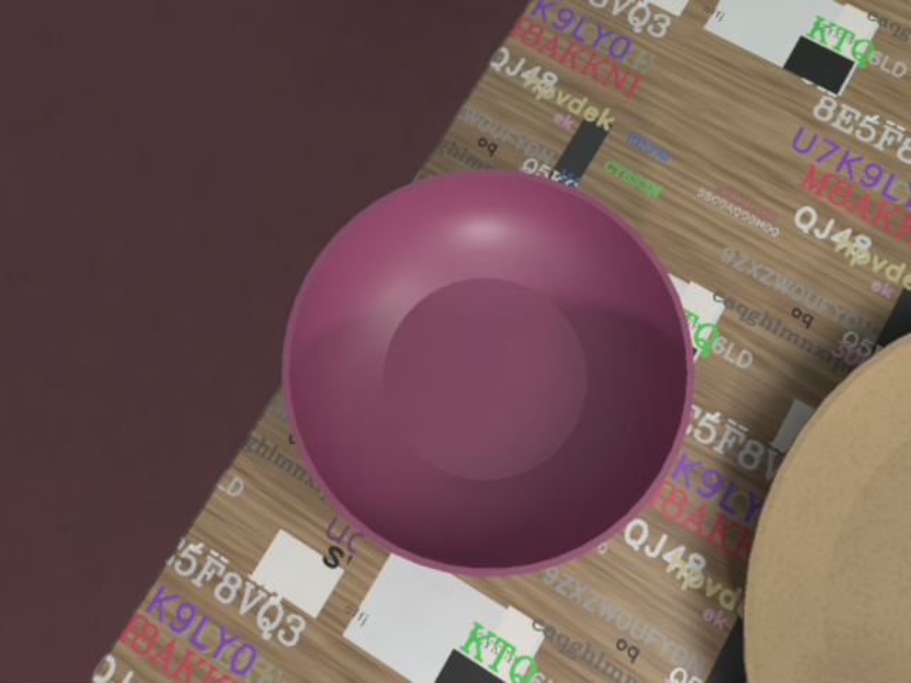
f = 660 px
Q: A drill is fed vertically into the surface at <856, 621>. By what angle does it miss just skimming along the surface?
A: 90 degrees
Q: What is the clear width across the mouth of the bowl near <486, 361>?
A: 5.5 inches
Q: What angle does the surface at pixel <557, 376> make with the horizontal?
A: 0 degrees
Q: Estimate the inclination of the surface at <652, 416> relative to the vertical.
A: 31 degrees
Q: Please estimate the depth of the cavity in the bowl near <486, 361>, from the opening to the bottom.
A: 1.6 inches
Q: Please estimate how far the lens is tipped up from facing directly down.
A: 11 degrees
